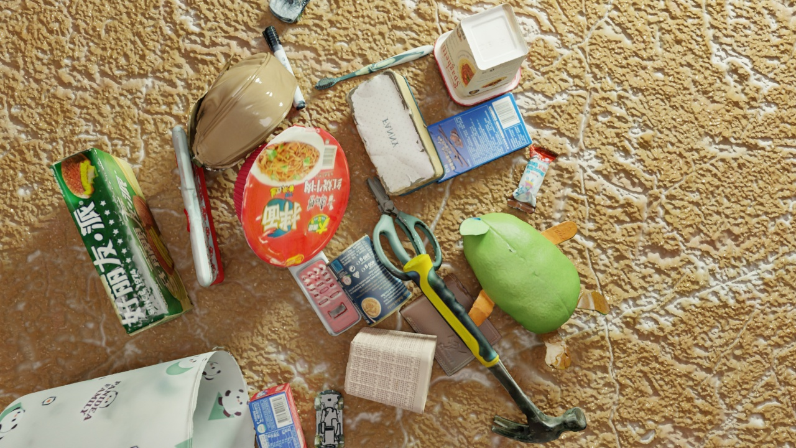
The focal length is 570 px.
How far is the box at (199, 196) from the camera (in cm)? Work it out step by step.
Edges: (180, 126), (211, 285)
Actual span ≈ 21.5 cm
Apparent span = √((211 - 180)² + (285 - 126)²) = 162 px
Distance = focal length × actual span / apparent span = 570 × 21.5 / 162 = 75.6 cm
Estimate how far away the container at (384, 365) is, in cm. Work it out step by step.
Edges: (347, 362), (431, 375)
Actual span ≈ 11.8 cm
Apparent span = √((431 - 347)² + (375 - 362)²) = 85 px
Distance = focal length × actual span / apparent span = 570 × 11.8 / 85 = 79.1 cm
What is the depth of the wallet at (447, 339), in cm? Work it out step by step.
Edges: (421, 295), (471, 361)
Actual span ≈ 12.2 cm
Apparent span = √((471 - 421)² + (361 - 295)²) = 83 px
Distance = focal length × actual span / apparent span = 570 × 12.2 / 83 = 83.8 cm
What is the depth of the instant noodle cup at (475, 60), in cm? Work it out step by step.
Edges: (440, 72), (524, 40)
Actual span ≈ 13.0 cm
Apparent span = √((524 - 440)² + (72 - 40)²) = 90 px
Distance = focal length × actual span / apparent span = 570 × 13.0 / 90 = 82.3 cm
